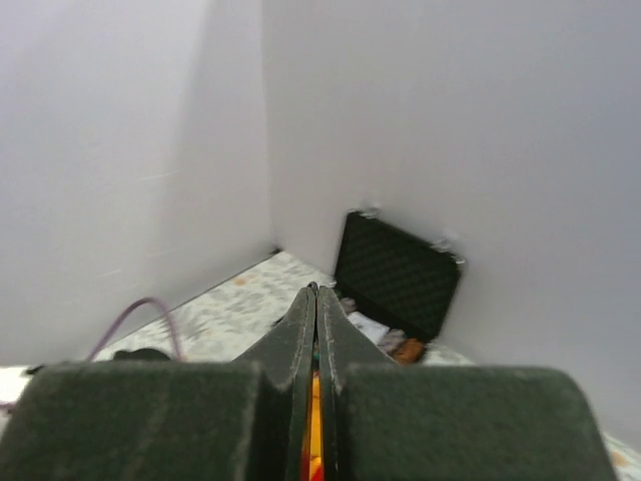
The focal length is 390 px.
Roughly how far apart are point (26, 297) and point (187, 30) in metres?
0.607

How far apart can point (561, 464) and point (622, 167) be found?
2.270 ft

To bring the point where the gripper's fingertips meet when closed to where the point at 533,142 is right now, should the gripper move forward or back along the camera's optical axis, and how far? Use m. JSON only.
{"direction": "forward", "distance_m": 0.483}

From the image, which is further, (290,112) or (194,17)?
(290,112)

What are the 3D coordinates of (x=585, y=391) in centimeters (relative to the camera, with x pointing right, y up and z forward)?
(49.7, -27.5, 73.0)

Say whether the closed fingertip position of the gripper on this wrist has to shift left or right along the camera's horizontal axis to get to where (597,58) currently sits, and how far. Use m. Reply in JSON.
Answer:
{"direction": "right", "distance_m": 0.383}

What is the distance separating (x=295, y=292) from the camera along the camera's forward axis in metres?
1.042

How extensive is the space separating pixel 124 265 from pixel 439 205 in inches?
27.38

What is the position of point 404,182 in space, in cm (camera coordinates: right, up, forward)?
(17.6, 13.1, 83.2)

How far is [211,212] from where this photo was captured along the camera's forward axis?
1.005 m

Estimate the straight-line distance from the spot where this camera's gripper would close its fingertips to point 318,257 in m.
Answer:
0.965

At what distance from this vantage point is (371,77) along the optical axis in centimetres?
78.4

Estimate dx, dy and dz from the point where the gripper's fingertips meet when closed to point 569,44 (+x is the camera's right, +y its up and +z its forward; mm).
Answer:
(354, 303, 402)

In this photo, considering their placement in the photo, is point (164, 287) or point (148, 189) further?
point (164, 287)

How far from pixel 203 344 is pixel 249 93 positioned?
23.58 inches

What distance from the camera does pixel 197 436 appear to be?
3.0 centimetres

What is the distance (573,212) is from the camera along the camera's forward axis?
0.631 meters

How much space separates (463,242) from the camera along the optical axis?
788mm

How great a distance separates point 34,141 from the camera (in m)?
0.657

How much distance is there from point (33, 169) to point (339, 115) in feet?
1.951

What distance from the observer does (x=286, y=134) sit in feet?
3.282

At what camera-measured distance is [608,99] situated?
0.545 metres

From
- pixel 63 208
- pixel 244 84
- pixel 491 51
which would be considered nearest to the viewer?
pixel 491 51

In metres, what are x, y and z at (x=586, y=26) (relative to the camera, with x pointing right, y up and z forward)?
(0.363, 0.298, 0.532)

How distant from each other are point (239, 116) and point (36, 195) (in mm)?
461

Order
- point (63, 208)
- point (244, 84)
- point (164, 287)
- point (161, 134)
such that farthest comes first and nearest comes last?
1. point (164, 287)
2. point (244, 84)
3. point (161, 134)
4. point (63, 208)

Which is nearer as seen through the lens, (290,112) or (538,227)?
(538,227)
